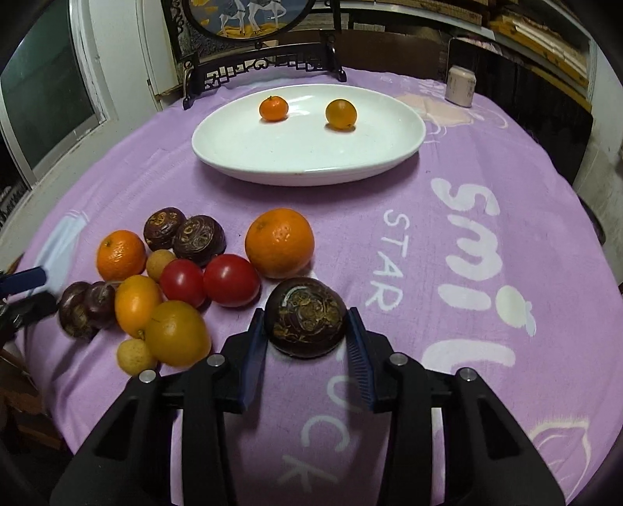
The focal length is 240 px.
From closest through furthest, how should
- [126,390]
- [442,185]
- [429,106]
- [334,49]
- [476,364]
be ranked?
[126,390], [476,364], [442,185], [429,106], [334,49]

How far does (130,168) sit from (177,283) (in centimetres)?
27.7

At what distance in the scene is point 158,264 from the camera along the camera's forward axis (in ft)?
0.443

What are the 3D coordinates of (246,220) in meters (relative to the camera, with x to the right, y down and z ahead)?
(-0.048, -0.026, 0.179)

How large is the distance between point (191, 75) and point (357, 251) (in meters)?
0.590

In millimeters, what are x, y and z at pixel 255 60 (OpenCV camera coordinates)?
(-129, -468, 431)

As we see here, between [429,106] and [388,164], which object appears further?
[429,106]

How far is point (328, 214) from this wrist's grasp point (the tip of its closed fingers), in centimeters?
8.3

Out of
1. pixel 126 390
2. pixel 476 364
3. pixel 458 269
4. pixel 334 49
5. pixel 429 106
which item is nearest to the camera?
pixel 126 390

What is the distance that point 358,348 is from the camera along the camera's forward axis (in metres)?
0.090

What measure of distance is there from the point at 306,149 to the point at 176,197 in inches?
5.43

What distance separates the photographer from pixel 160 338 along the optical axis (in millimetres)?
95

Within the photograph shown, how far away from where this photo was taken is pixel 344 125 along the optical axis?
0.239 m

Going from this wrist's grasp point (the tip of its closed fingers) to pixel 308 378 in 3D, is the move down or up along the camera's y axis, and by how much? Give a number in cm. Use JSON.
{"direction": "down", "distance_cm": 2.6}

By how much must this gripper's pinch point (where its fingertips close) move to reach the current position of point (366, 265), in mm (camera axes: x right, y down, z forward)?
(35, -29, 18)

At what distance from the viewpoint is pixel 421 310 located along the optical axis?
126 millimetres

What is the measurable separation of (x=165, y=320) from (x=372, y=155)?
217 millimetres

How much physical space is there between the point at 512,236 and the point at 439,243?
0.080 m

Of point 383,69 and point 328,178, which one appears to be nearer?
point 328,178

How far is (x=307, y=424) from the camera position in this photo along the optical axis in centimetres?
9.4

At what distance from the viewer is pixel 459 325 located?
0.381 feet

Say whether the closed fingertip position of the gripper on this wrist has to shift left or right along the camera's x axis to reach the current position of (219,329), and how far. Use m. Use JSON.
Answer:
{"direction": "left", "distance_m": 0.052}

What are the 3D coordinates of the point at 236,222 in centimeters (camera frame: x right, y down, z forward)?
(-5.5, -2.5, 17.9)

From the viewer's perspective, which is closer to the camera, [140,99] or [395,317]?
[395,317]

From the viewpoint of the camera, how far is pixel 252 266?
129 millimetres

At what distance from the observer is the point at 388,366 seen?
72 mm
